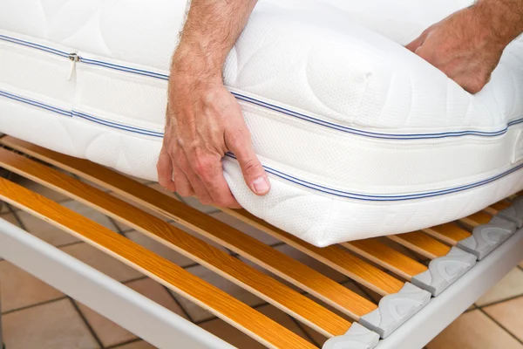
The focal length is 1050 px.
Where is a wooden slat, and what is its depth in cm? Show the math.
Position in the image: (129, 188)
Endpoints: (0, 140), (401, 286)
Span in pixels = sqrt((401 - 0)**2 + (286 - 140)**2) = 427 px
Real span ~ 49.7 cm
Depth = focal length * real span / span in pixels = 1050 * 49.7 / 427 = 122.2 cm
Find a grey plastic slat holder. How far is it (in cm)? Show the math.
Position in the image: (396, 310)
Endpoints: (368, 328), (425, 290)
Span in pixels = sqrt((425 - 368)**2 + (328 - 290)**2) = 69 px
Real span ~ 7.2 cm
Depth = focal length * real span / span in pixels = 1050 * 7.2 / 69 = 109.6 cm
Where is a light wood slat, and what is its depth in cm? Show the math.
Position in the image: (328, 256)
Endpoints: (221, 208), (399, 289)
Span in pixels = sqrt((399 - 221)**2 + (289 - 208)**2) = 196 px
Real span ~ 22.0 cm
Depth = focal length * real span / span in pixels = 1050 * 22.0 / 196 = 117.9 cm
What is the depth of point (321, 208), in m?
1.055
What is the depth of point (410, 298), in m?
1.120
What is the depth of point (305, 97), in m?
1.042
